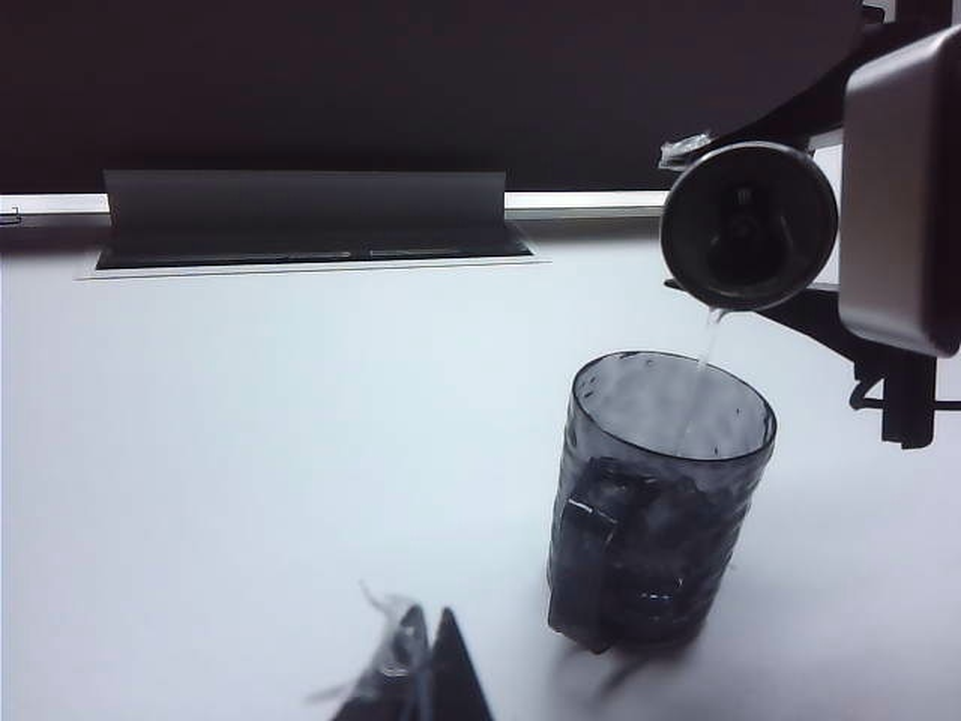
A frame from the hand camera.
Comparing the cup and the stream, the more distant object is the stream.
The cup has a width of 7 cm.
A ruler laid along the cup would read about 12 cm.
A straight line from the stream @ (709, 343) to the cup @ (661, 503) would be 31 cm long.
